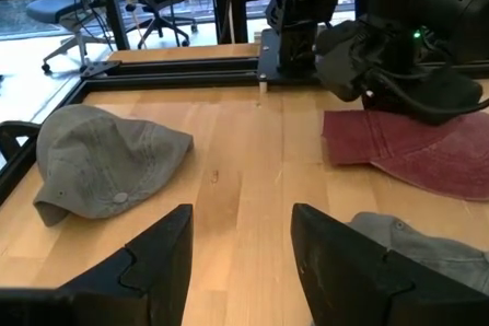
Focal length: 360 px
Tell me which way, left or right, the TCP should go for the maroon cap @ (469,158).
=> Right, no doubt.
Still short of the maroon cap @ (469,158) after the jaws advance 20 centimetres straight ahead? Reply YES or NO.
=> YES
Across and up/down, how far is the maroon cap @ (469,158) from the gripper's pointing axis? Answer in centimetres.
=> It's 25.6 centimetres to the right and 6.4 centimetres down in the gripper's frame.
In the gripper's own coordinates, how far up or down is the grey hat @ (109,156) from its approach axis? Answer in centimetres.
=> In the gripper's own frame, the vertical correction needed to align with the grey hat @ (109,156) is 9.0 centimetres down.
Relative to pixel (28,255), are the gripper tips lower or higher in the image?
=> In the image, the gripper tips appear higher than pixel (28,255).
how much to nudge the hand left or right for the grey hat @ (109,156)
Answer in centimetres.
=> Roughly 12.7 centimetres to the left.
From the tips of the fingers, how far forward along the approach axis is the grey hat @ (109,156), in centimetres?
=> Around 31.3 centimetres to go.
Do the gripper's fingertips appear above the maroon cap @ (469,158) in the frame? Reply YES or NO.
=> NO.
